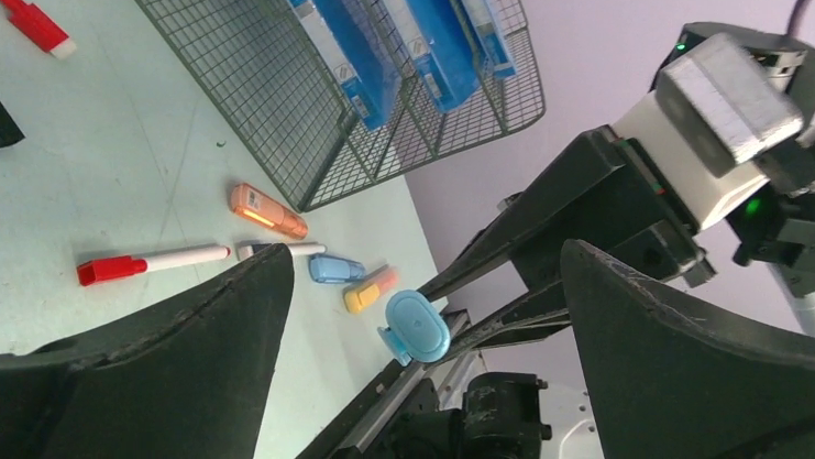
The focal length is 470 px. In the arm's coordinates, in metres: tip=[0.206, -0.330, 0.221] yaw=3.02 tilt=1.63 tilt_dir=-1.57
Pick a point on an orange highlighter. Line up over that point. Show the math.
Orange highlighter: pixel (254, 205)
Spot straight below the gripper: (11, 394)
Gap right in the picture ≈ 0.070 m
Gap up in the picture ≈ 0.181 m
Picture right, in the arm's axes = (cos(yaw), sin(yaw)) = (cos(3.02), sin(3.02)) = (-0.993, 0.121)
Picture up, in the arm's axes = (-sin(yaw), cos(yaw)) = (-0.121, -0.993)
Move = gap right × picture right + gap up × picture up = 0.070 × (-0.993, 0.121) + 0.181 × (-0.121, -0.993) = (-0.091, -0.171) m
New position = tip + move = (0.206, -0.330) + (-0.091, -0.171) = (0.115, -0.501) m
Distance to move = √((-0.091)² + (-0.171)²) = 0.194 m
Lined up to begin with (within 0.02 m)? 0.194 ≥ 0.02, so no
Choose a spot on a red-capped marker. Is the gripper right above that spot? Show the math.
Red-capped marker: pixel (108, 269)
Spot straight below the gripper: (11, 394)
Gap right in the picture ≈ 0.000 m
Gap up in the picture ≈ 0.066 m
Picture right, in the arm's axes = (cos(yaw), sin(yaw)) = (cos(3.02), sin(3.02)) = (-0.993, 0.121)
Picture up, in the arm's axes = (-sin(yaw), cos(yaw)) = (-0.121, -0.993)
Move = gap right × picture right + gap up × picture up = 0.000 × (-0.993, 0.121) + 0.066 × (-0.121, -0.993) = (-0.008, -0.066) m
New position = tip + move = (0.206, -0.330) + (-0.008, -0.066) = (0.198, -0.396) m
Distance to move = √((-0.008)² + (-0.066)²) = 0.066 m
Lined up (within 0.02 m)? 0.066 ≥ 0.02, so no
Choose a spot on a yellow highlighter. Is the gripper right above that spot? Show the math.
Yellow highlighter: pixel (361, 294)
Spot straight below the gripper: (11, 394)
Gap right in the picture ≈ 0.224 m
Gap up in the picture ≈ 0.191 m
Picture right, in the arm's axes = (cos(yaw), sin(yaw)) = (cos(3.02), sin(3.02)) = (-0.993, 0.121)
Picture up, in the arm's axes = (-sin(yaw), cos(yaw)) = (-0.121, -0.993)
Move = gap right × picture right + gap up × picture up = 0.224 × (-0.993, 0.121) + 0.191 × (-0.121, -0.993) = (-0.246, -0.163) m
New position = tip + move = (0.206, -0.330) + (-0.246, -0.163) = (-0.040, -0.493) m
Distance to move = √((-0.246)² + (-0.163)²) = 0.295 m
Lined up (within 0.02 m)? 0.295 ≥ 0.02, so no
